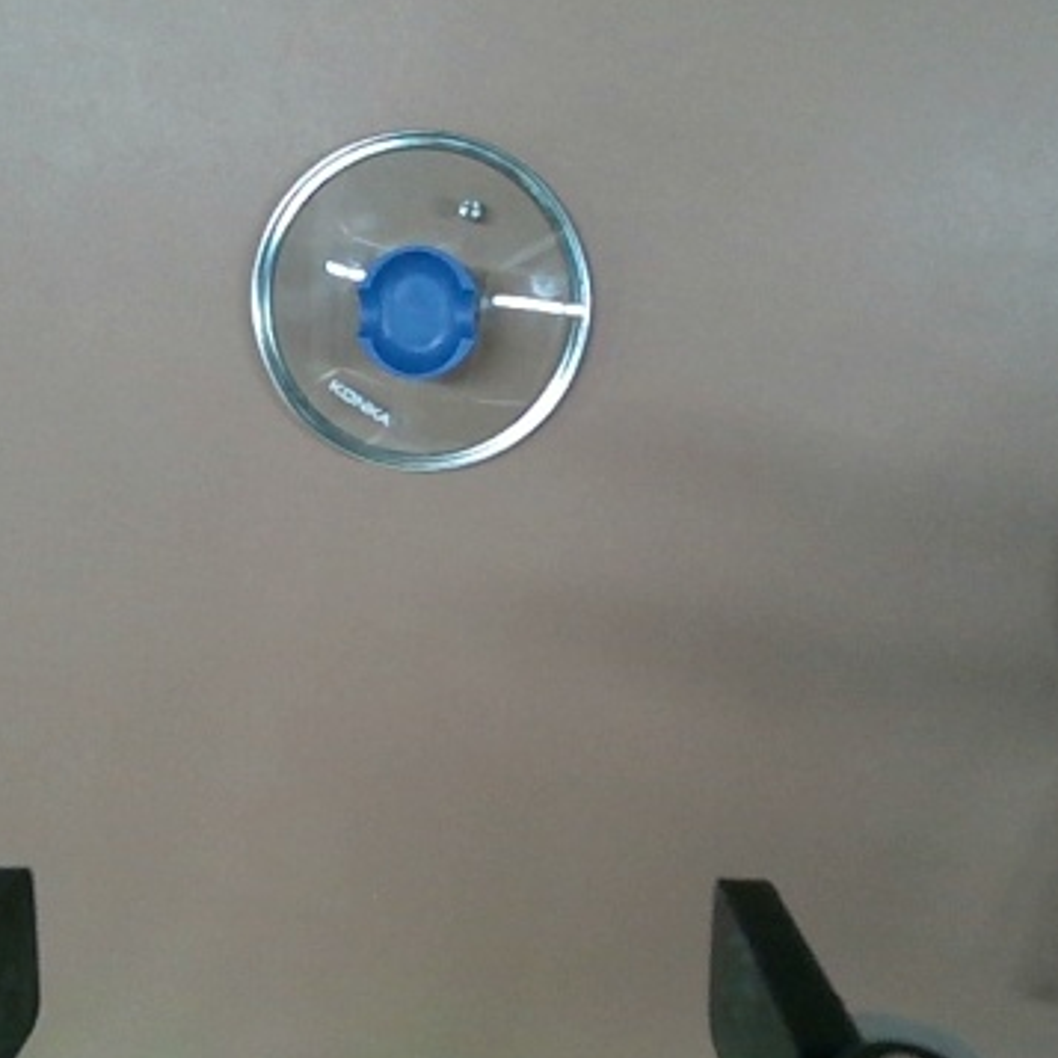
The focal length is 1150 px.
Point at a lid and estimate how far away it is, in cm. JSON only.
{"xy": [422, 274], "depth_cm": 52.9}
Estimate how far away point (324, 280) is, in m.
0.586
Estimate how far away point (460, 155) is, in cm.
57.1
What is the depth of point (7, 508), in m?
0.619
